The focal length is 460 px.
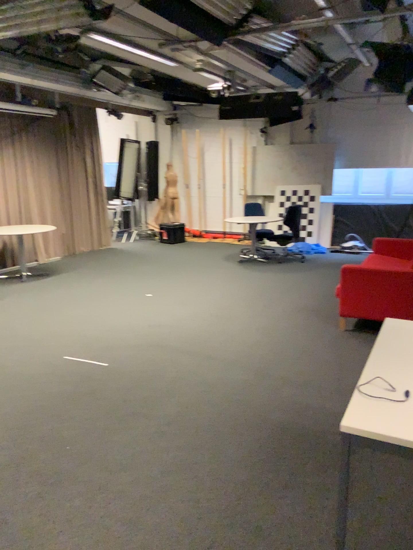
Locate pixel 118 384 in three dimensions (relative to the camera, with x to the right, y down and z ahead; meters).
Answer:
(-0.63, 0.84, 3.31)

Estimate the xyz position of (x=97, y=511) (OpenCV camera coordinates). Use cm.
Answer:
(-50, 110, 208)

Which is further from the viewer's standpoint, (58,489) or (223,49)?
(223,49)

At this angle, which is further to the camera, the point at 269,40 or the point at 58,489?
the point at 269,40

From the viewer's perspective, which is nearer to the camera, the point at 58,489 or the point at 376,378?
the point at 376,378

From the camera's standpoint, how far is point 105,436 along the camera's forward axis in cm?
266

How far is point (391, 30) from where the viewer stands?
407 cm

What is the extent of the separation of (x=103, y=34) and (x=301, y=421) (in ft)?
11.9

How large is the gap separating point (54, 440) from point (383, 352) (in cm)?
187

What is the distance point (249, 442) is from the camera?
2.59m

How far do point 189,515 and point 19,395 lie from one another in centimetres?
166

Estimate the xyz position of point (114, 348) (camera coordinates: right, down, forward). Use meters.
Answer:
(-0.80, 0.70, 4.00)

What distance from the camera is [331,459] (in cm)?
245

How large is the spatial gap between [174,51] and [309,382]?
3638mm

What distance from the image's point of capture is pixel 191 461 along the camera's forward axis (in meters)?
2.42

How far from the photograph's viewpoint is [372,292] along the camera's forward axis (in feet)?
13.9

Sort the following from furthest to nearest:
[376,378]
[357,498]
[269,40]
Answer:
[269,40], [357,498], [376,378]

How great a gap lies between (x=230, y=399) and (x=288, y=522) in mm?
1127

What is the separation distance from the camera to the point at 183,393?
3182mm

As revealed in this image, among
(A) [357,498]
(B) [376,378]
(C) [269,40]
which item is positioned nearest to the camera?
(B) [376,378]

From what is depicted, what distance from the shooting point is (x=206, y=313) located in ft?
16.2

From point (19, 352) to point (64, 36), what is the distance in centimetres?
263

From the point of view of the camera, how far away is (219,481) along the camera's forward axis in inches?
89.2
